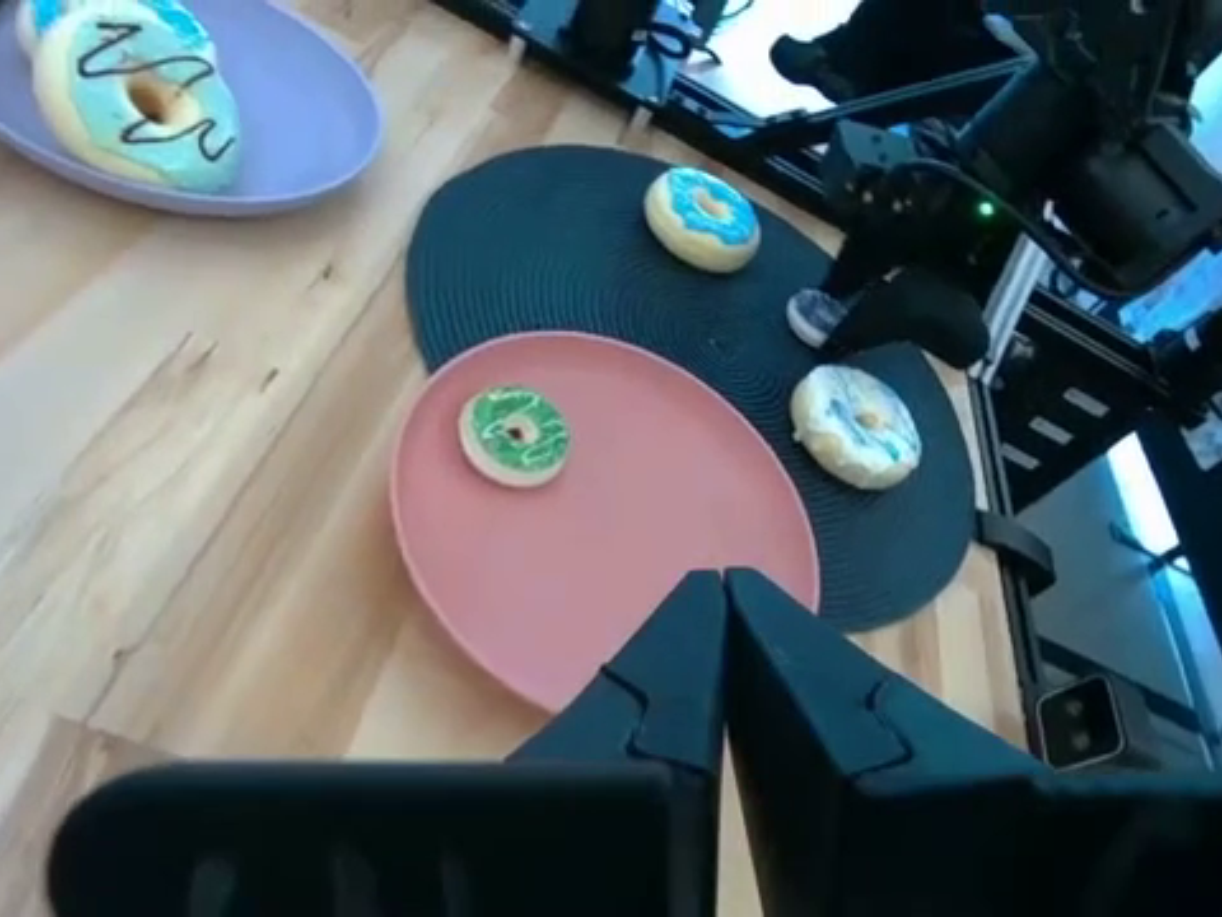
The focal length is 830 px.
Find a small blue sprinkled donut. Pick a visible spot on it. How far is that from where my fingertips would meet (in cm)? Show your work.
Where the fingertips would meet: pixel (730, 610), depth ≈ 11.0 cm
Small blue sprinkled donut: pixel (701, 212), depth ≈ 55.0 cm
Forward = object depth - fingertip depth = 55.0 - 11.0 = 44.0 cm
Right of the fingertips ≈ 2.2 cm
Down from the fingertips ≈ -18.8 cm
Straight-line distance = sqrt(forward^2 + right^2 + down^2) = sqrt(44.0^2 + 2.2^2 + (-18.8)^2) = 47.9 cm
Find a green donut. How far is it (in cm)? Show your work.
Pixel: (512, 424)
Edges: (462, 435), (568, 435)
Size in the image = 568 - 462 = 106 px
Real size ≈ 4.9 cm
Distance from the camera = focal length * real size / size in the image = 830 * 4.9 / 106 = 38.4 cm
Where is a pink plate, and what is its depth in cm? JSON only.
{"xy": [548, 564], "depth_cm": 35.1}
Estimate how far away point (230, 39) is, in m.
0.467
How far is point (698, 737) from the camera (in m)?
0.063
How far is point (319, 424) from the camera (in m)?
0.351
